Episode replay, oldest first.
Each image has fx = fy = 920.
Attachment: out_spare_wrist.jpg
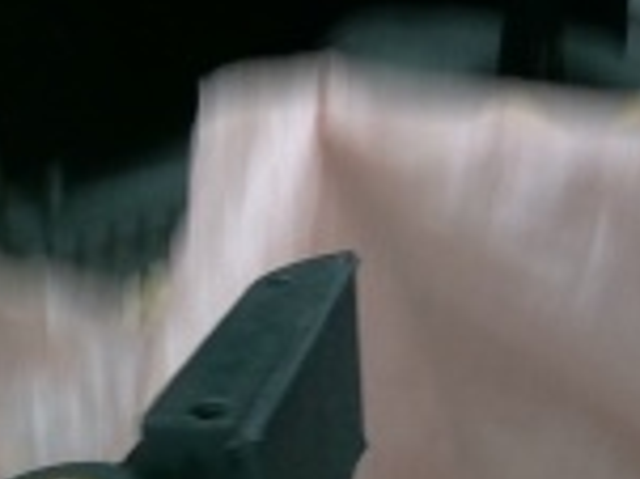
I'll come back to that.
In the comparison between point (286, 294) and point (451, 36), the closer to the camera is point (286, 294).
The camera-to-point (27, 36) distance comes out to 4.6 feet.
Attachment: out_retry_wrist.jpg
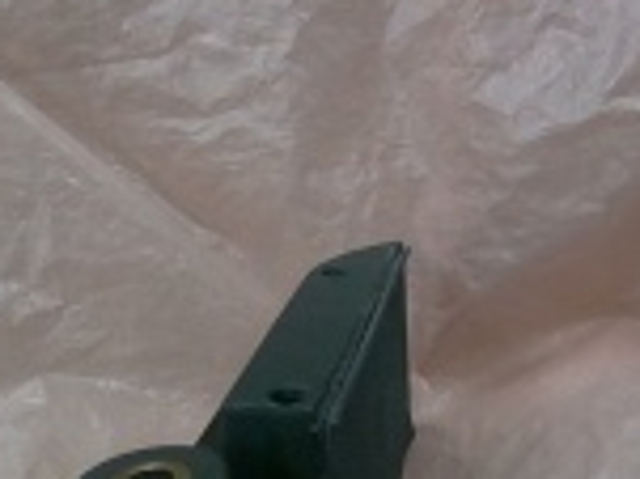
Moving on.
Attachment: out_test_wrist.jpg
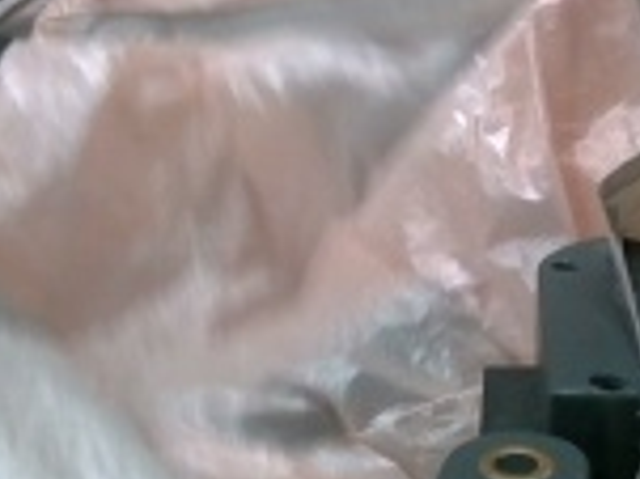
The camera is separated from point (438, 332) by 0.5 feet.
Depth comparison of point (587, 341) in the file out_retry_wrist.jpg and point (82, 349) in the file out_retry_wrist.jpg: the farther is point (82, 349) in the file out_retry_wrist.jpg.
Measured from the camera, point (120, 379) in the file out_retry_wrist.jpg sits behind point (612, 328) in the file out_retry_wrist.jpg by 0.1 feet.
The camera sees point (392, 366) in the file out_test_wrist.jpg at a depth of 0.5 feet.
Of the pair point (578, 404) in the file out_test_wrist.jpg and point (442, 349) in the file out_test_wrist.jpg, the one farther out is point (442, 349) in the file out_test_wrist.jpg.
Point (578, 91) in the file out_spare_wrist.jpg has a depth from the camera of 5.7 feet.
